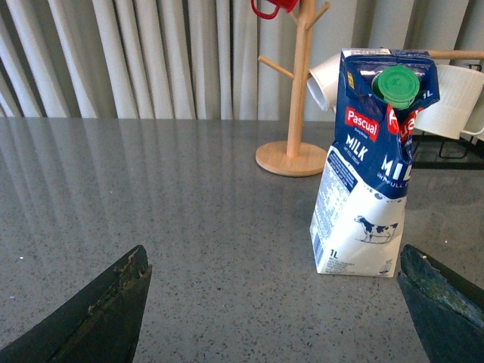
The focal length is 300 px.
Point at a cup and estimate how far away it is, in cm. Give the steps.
Pixel: (446, 117)
Edge pixels: (446, 137), (464, 67)
Apparent size = √((464 − 446)² + (137 − 67)²) = 72 px
Real size ≈ 9.8 cm
Depth = focal length × real size / apparent size = 300 × 9.8 / 72 = 40.8 cm
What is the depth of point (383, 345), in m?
0.23
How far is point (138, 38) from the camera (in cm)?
64.0
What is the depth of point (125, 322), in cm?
8.3
